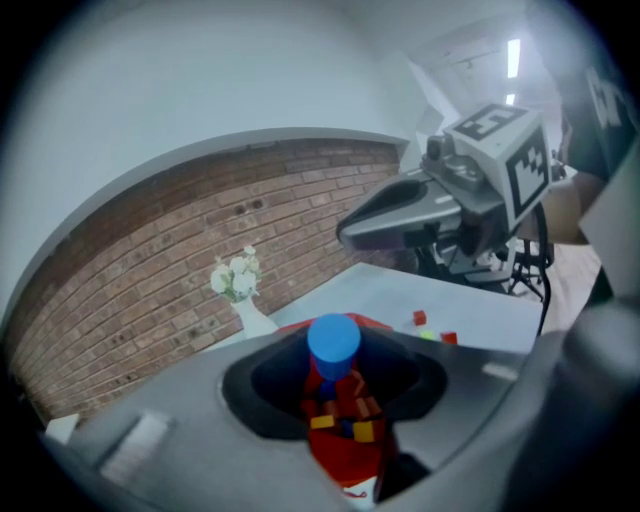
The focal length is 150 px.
(1) Taking 30 cm as the threshold, is the spot at pixel (260, 208) beyond it from the camera? Return a boolean.
Solution: True
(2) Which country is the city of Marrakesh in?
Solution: Marrakesh is in Morocco.
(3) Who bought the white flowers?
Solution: I can't tell from the photo who bought the flowers.
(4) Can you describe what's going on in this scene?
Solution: A wide-angle camera on a gripper looks out over a pale table, with a blue round object between the jaws and a red container of small colored blocks below it. Another gripper with black-and-white square markers on it is off to the right. Behind them is a brick wall with white flowers in a vase.
(5) Pick the farther one: the spot at pixel (341, 307) or the spot at pixel (339, 182).
Solution: spot at pixel (339, 182)
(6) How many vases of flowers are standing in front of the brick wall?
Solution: There is one vase of flowers in front of the brick wall.
(7) Could you estimate how far the blue cylinder at pixel (333, 340) is from the camera in centimeters?
Solution: 8.7
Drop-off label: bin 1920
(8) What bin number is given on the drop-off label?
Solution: The drop-off label gives bin 1920.
(9) Which sits closer to the camera, the spot at pixel (205, 289) or the spot at pixel (370, 201), in this frame?
Solution: spot at pixel (370, 201)
